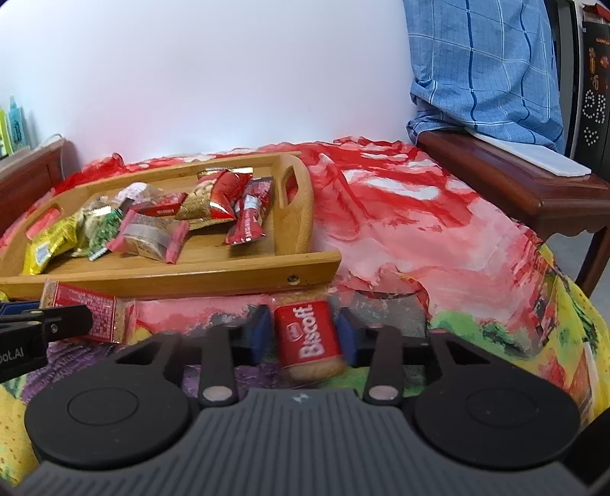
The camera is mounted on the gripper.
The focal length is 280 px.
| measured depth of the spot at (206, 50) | 0.517 m |
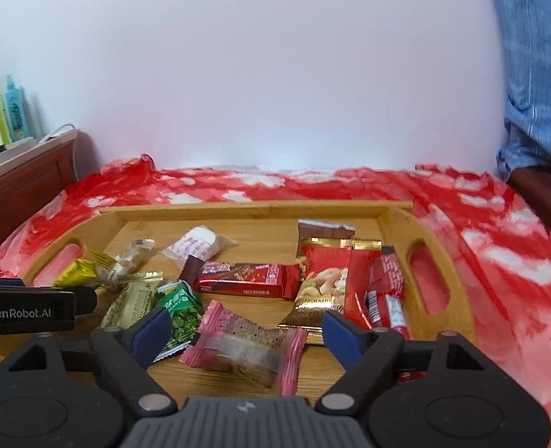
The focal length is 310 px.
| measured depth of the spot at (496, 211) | 0.382 m |
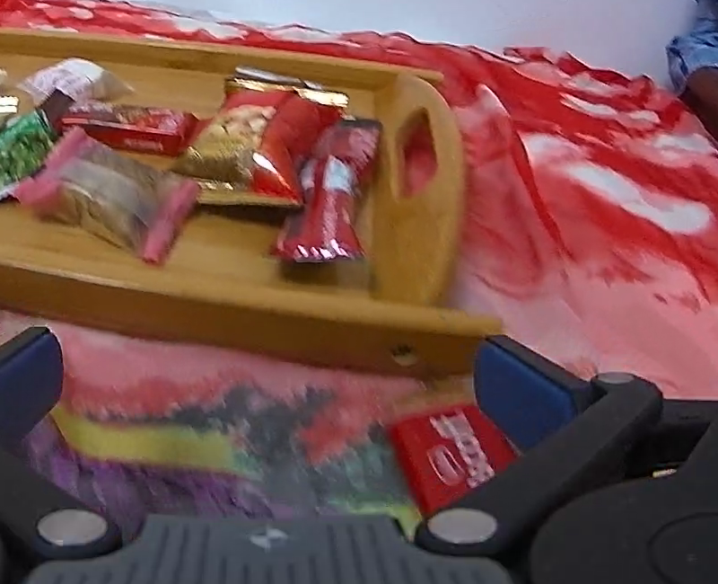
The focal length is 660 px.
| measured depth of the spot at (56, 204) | 0.244 m |
